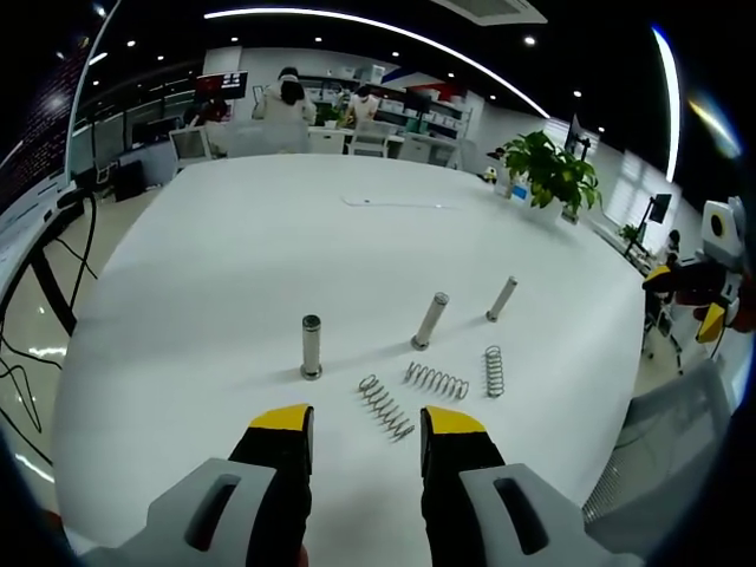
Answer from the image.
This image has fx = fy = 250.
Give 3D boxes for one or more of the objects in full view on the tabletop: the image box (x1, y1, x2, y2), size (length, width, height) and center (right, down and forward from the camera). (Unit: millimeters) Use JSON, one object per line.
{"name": "silver metal pin", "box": [411, 293, 449, 351], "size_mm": [14, 9, 58], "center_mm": [42, 34, 204]}

